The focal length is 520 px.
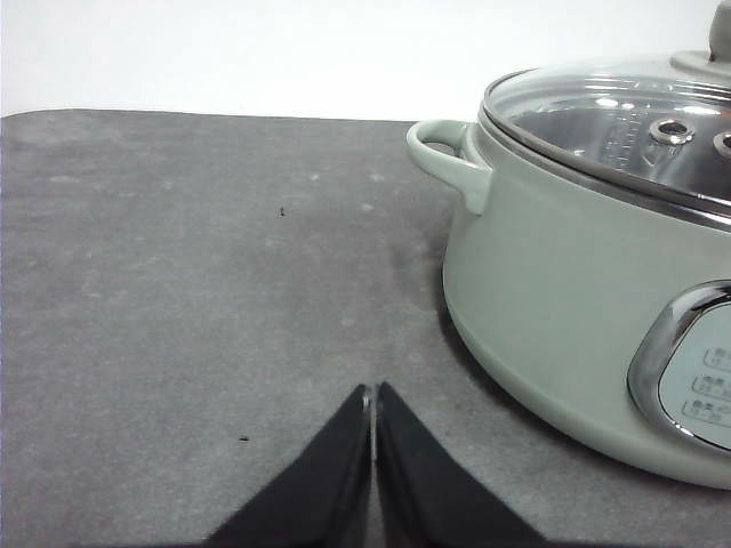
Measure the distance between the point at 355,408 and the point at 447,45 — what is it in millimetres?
676

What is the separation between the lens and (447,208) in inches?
19.51

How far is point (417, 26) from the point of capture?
2.180ft

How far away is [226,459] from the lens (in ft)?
0.803

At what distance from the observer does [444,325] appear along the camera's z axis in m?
0.340

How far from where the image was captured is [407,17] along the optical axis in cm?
65.6

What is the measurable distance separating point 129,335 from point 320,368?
0.118m

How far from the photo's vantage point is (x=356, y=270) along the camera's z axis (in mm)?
392

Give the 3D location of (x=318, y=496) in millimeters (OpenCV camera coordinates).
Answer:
(-8, 29, 67)

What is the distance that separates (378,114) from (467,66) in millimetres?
135

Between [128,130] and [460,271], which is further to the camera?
[128,130]

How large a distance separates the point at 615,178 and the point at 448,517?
0.536ft

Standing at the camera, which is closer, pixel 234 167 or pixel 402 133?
pixel 234 167

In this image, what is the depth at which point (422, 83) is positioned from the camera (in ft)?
2.330

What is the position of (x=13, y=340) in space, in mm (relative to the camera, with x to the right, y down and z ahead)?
(-214, 39, 303)

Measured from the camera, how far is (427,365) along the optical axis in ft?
1.008

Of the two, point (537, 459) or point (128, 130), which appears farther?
point (128, 130)

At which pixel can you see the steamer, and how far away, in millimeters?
(572, 296), 216 millimeters
